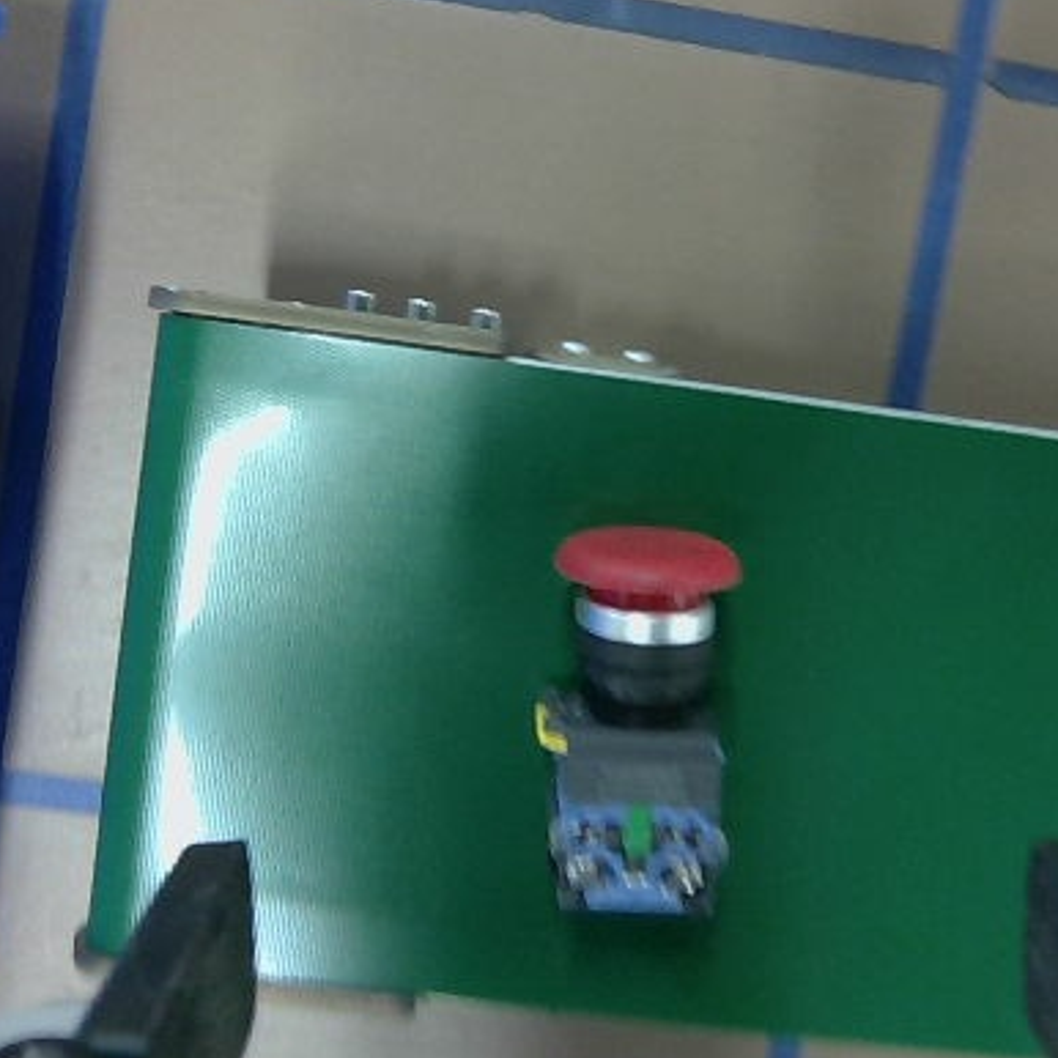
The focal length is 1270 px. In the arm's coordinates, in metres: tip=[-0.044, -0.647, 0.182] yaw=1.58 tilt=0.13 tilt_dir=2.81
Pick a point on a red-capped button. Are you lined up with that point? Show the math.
Red-capped button: pixel (640, 568)
Going straight down, the gripper lands at: (589, 669)
Offset right in the image ≈ 0.011 m
Offset up in the image ≈ 0.023 m
Image right, in the arm's axes = (cos(yaw), sin(yaw)) = (cos(1.58), sin(1.58)) = (-0.009, 1.000)
Image up, in the arm's axes = (-sin(yaw), cos(yaw)) = (-1.000, -0.009)
Move = offset right * image right + offset up * image up = 0.011 * (-0.009, 1.000) + 0.023 * (-1.000, -0.009) = (-0.023, 0.011) m
Target = tip + move = (-0.044, -0.647) + (-0.023, 0.011) = (-0.067, -0.636) m
Length of the move = sqrt((-0.023)^2 + 0.011^2) = 0.025 m
Lined up (within 0.02 m)? 0.025 >= 0.02, so no
